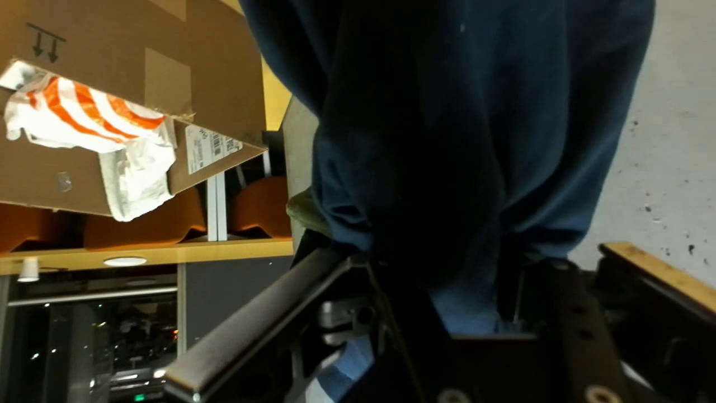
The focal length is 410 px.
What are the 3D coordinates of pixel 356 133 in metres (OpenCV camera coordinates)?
(-0.001, -0.023, 0.137)

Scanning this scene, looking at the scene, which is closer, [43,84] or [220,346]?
[220,346]

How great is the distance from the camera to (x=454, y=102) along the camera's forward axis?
0.135 meters

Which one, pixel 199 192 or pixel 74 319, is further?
pixel 74 319

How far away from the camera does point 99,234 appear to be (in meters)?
2.243

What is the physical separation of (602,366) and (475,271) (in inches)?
2.57

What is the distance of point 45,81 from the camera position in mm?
621

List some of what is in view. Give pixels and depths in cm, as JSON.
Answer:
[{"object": "dark blue garment", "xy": [465, 140], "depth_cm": 13.8}]

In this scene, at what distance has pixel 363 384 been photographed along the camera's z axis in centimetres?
8.1

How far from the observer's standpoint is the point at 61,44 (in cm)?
44.4

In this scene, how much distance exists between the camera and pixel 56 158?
0.825 meters

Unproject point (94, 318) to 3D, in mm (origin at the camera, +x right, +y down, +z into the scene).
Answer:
(-1985, 872, 3098)

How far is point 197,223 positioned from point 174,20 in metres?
1.923

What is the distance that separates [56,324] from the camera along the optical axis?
2934 mm

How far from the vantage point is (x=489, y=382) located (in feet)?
0.272

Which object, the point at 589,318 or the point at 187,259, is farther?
the point at 187,259

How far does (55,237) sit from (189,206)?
0.750m

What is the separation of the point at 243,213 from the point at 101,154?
4.666 feet
